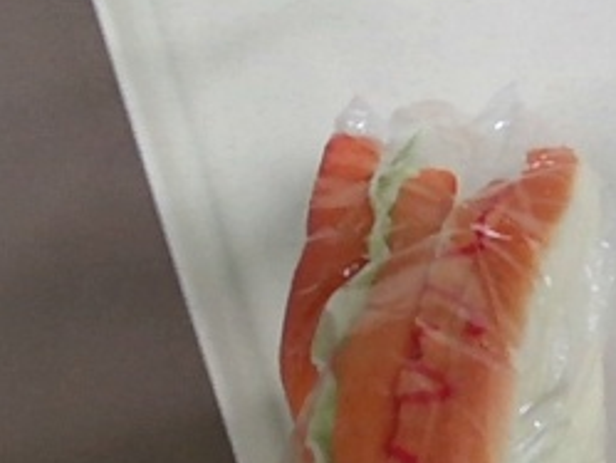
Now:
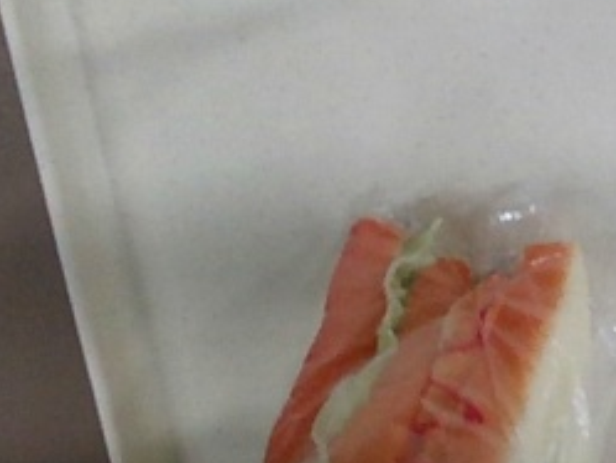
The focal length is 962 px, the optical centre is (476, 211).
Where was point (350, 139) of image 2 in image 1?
out of view
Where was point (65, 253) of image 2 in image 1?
[127, 90]
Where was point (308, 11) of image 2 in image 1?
out of view
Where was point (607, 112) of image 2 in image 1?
out of view
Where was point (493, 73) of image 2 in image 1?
out of view
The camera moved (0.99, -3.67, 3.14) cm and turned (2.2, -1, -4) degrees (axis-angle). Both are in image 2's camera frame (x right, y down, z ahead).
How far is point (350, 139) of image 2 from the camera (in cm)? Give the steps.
Same point in image 1: out of view, so can't triangulate
Depth ≈ 21.7 cm
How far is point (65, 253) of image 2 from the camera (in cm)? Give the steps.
Same point in image 1: (127, 90)
Lens distortion: small
With the camera's turn undone = (127, 90) rotated by (-2.2, 1, 4) degrees = (155, 105)
Parallax in y = 105 - 253 = -148 px
Pixels from centre = 105 - 211 = -106 px
Depth = (focal length * move down - pixels from centre * move ahead) / parallax = (962 * (-3.67) - (-106) * 3.14) / (-148) = (-3530.54 - (-332.84)) / (-148) = -3197.7 / (-148) = 21.6 cm
